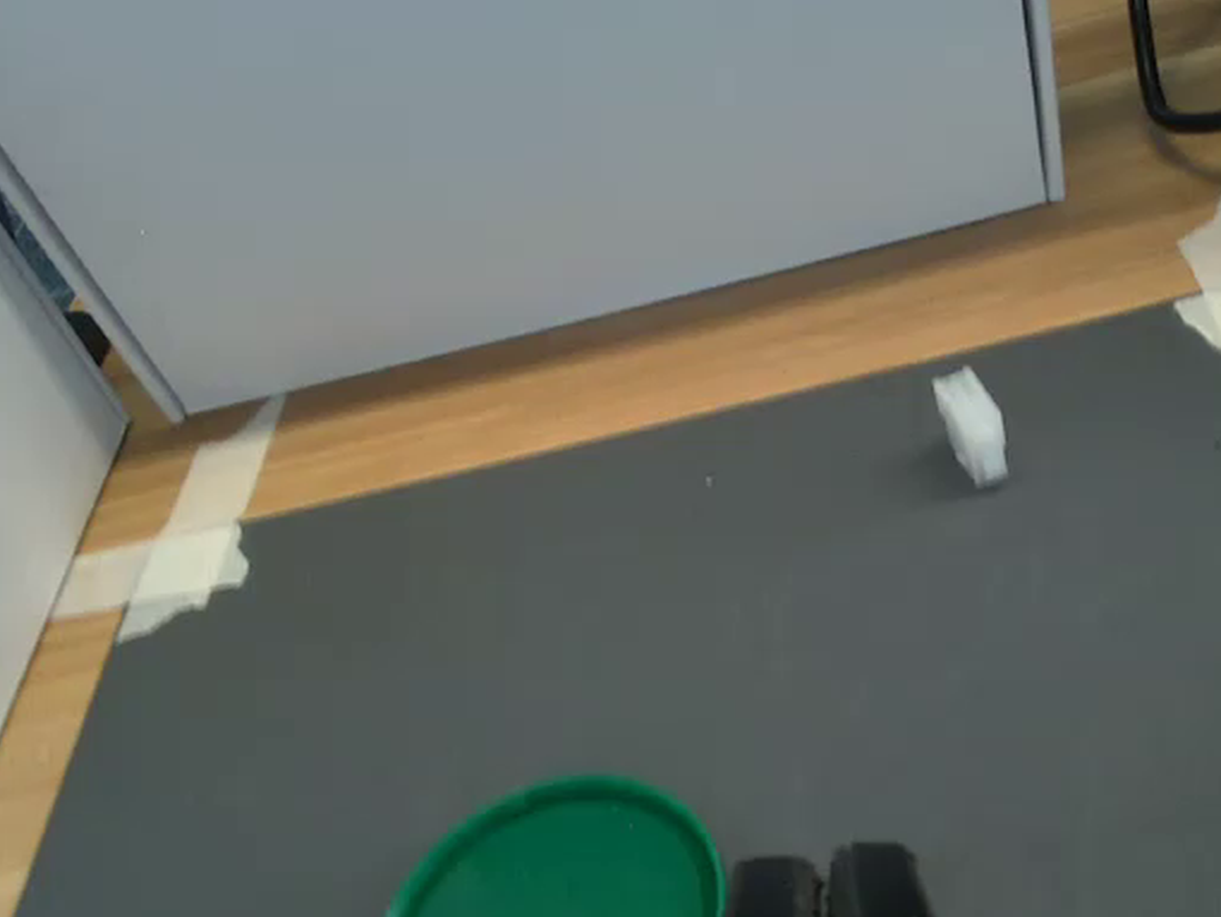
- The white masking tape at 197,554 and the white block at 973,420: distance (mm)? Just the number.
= 274
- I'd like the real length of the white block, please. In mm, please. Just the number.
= 34
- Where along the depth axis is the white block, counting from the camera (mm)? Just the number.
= 414
